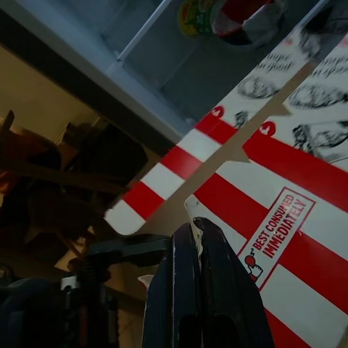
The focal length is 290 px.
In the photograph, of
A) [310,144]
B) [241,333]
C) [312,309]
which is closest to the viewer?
[241,333]

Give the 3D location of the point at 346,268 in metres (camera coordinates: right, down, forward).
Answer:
(0.064, 0.035, 0.109)

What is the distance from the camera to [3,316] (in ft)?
0.440

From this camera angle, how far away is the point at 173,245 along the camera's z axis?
90mm

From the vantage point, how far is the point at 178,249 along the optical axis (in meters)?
0.088

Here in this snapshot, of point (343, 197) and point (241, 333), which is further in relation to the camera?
point (343, 197)

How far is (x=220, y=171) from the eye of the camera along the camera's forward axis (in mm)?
146

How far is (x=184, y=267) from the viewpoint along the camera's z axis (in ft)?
0.265

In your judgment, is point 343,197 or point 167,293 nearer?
point 167,293

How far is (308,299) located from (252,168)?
61 mm

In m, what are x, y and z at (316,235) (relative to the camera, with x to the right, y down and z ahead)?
(0.058, 0.025, 0.119)

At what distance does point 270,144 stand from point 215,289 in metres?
0.097

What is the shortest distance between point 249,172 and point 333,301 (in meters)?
0.063

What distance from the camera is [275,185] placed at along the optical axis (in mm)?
136

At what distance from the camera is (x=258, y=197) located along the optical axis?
13.5cm

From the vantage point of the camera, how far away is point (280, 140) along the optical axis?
152 millimetres

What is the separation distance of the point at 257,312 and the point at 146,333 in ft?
0.087
